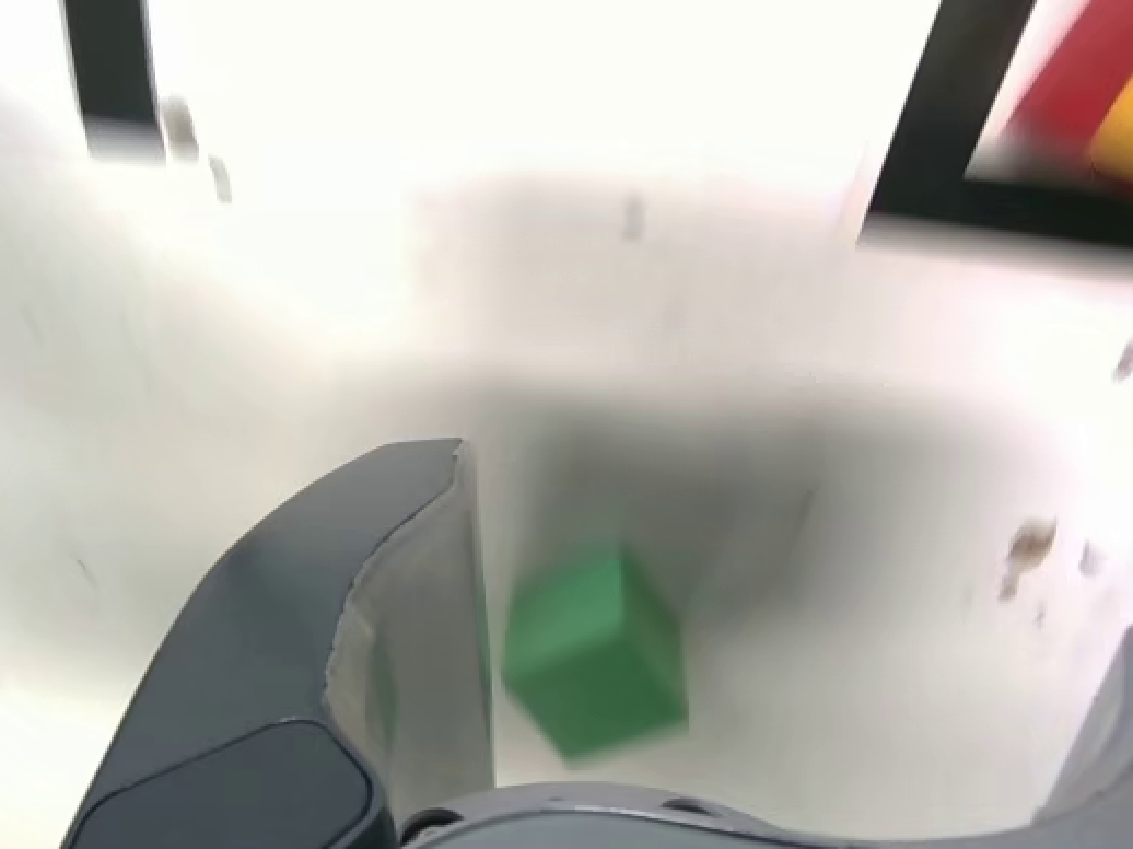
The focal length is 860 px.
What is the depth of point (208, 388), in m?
0.243
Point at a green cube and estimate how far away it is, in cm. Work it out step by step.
Location: (593, 668)
Edge pixels: (563, 570), (620, 742)
Size in pixels = √((620 − 563)² + (742 − 570)²) = 181 px
Actual size ≈ 5.3 cm
Depth = focal length × actual size ÷ size in pixels = 860 × 5.3 ÷ 181 = 25.2 cm
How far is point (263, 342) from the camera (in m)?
0.233
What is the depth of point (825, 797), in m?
0.301
